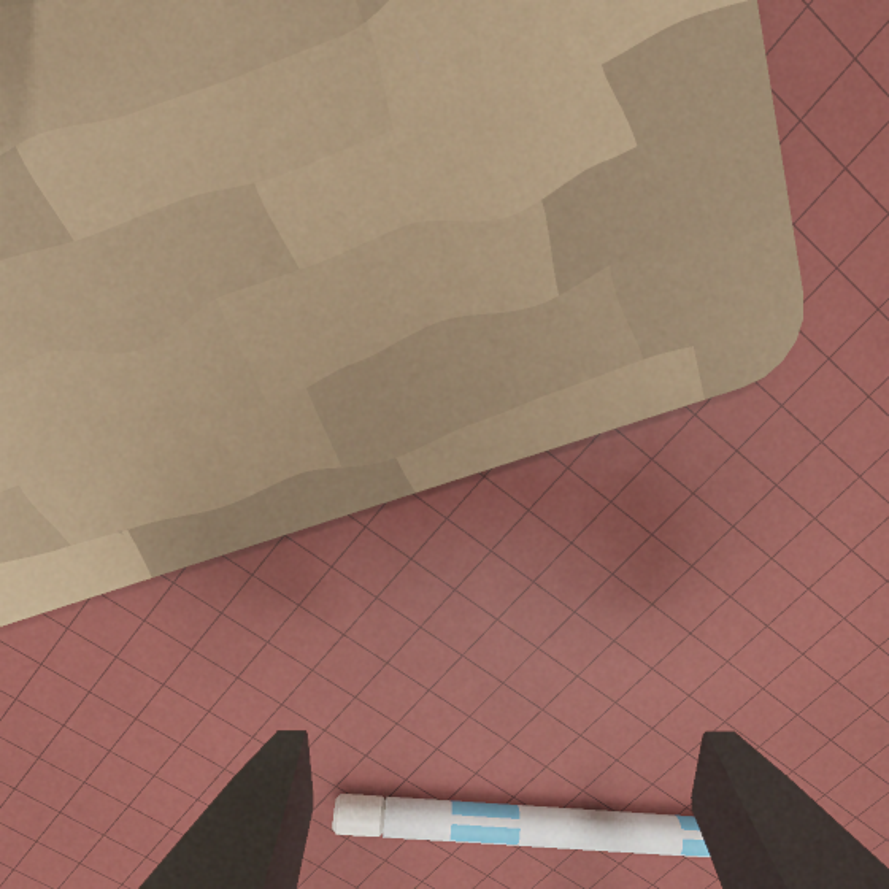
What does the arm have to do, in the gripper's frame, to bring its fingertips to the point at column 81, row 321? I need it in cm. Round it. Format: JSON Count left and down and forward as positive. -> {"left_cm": 8, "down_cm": -7, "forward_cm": 4}
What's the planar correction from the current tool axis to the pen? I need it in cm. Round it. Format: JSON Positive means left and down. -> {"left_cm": -1, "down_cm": 5}
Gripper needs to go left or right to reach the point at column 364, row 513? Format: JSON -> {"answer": "left"}
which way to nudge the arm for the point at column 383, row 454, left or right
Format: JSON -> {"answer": "left"}
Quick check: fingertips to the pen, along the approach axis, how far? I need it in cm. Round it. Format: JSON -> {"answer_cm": 3}
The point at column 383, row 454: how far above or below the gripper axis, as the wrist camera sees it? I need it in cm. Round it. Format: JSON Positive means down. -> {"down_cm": -4}
